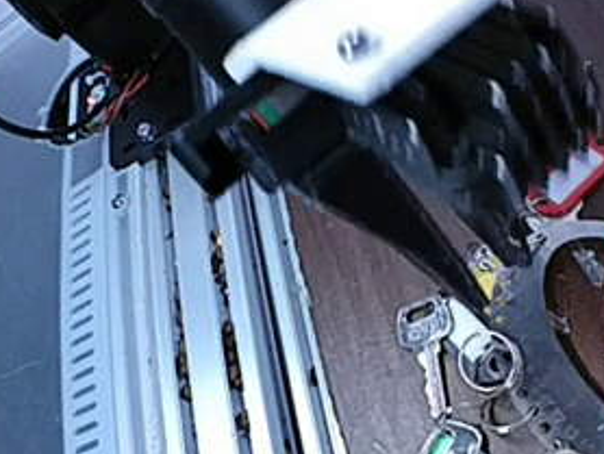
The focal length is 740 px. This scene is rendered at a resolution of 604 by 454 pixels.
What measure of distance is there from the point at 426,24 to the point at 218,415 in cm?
25.7

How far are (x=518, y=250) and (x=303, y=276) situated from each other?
13.9cm

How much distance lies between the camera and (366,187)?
195 mm

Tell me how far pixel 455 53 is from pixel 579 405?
179 millimetres

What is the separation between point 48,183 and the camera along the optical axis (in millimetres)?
499

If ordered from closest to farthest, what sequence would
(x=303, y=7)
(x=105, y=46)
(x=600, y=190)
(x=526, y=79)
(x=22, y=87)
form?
(x=526, y=79) < (x=303, y=7) < (x=600, y=190) < (x=105, y=46) < (x=22, y=87)

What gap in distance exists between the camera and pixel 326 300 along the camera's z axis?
337 millimetres

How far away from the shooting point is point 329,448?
0.30 meters

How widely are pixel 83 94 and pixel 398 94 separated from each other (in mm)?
459

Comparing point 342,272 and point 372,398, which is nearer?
point 372,398

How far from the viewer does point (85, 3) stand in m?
0.43

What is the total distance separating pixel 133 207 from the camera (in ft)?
1.42

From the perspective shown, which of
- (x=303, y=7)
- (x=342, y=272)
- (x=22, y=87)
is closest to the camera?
(x=303, y=7)

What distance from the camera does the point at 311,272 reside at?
34.9 centimetres

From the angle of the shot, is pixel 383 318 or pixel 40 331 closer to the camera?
pixel 383 318

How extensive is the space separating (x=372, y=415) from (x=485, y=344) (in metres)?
0.06

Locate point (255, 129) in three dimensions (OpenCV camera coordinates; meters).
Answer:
(-0.012, -0.024, 0.181)

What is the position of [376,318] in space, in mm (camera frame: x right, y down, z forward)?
(33, 40, 319)

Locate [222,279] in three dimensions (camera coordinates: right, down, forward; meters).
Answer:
(-0.041, 0.027, 0.381)

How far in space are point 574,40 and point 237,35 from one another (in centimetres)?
21.2

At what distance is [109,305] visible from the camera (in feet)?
1.34

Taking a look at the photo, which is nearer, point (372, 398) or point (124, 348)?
point (372, 398)

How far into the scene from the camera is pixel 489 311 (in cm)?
28.9
